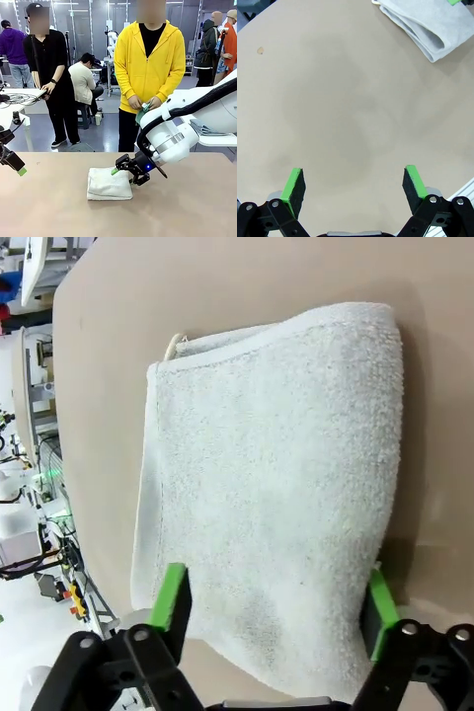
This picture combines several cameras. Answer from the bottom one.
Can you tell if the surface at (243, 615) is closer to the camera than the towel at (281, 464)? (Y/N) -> N.
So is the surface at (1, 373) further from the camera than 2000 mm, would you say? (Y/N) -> Y.
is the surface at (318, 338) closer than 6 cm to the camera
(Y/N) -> N.
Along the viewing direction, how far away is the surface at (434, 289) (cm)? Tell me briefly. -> From the viewpoint of this photo, the surface at (434, 289) is 9.9 cm away.
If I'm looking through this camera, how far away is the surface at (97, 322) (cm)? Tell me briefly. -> In camera coordinates, the surface at (97, 322) has a depth of 36.4 cm.
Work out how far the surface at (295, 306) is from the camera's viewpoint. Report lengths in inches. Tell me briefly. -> The estimated depth of the surface at (295, 306) from the camera is 5.9 in.
